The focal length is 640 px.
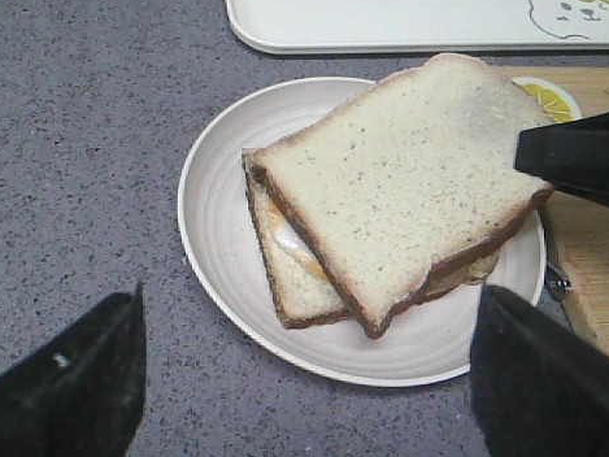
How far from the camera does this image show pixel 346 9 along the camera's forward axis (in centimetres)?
48.3

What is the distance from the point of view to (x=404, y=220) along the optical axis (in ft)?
1.014

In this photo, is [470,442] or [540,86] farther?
[540,86]

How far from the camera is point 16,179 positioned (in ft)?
1.137

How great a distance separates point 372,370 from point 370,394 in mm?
13

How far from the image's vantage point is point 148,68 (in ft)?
1.347

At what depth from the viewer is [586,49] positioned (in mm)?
499

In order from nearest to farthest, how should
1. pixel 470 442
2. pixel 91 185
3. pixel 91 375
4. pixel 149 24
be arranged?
pixel 91 375 → pixel 470 442 → pixel 91 185 → pixel 149 24

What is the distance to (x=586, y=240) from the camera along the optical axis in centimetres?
36.5

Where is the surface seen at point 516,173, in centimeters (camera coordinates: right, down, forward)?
(10.6, -2.8, 31.7)

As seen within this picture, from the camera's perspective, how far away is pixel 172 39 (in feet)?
1.412

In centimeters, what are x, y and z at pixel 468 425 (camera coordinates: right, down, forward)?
(7.7, 9.2, 30.8)

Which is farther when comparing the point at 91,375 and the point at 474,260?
the point at 474,260

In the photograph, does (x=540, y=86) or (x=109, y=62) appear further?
(x=540, y=86)

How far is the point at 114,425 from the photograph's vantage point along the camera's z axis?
96 millimetres

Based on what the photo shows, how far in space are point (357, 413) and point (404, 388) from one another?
1.06 inches

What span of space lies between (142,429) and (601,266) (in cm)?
25.4

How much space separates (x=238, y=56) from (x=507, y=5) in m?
0.243

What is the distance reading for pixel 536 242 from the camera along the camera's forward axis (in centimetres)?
34.9

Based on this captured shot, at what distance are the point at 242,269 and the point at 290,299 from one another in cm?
3.6

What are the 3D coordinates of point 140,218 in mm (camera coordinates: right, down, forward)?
(-88, -5, 345)

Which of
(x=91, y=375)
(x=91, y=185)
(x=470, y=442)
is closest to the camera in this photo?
(x=91, y=375)

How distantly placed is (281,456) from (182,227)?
11.4 cm
